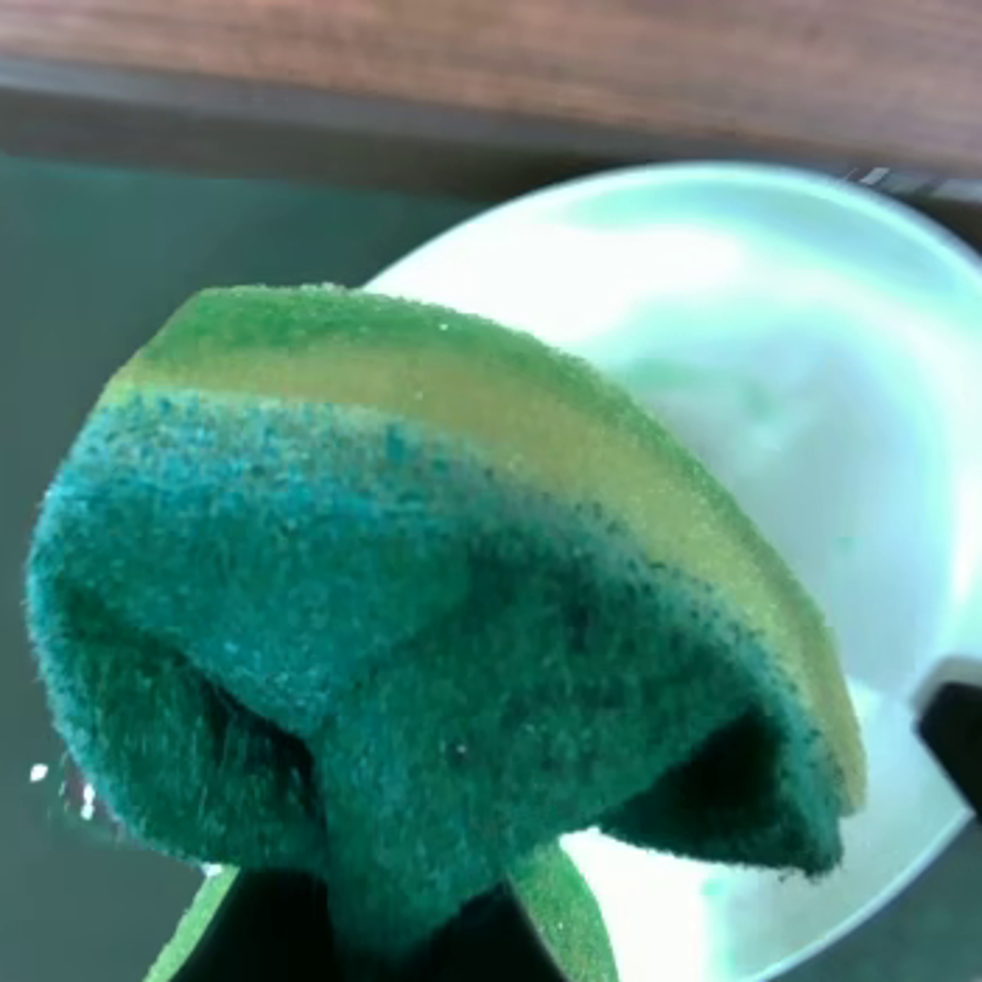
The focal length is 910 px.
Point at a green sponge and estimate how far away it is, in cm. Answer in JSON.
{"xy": [429, 633], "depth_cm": 6.4}
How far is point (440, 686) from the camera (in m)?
0.065
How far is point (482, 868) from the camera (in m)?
0.071
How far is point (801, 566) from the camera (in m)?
0.196
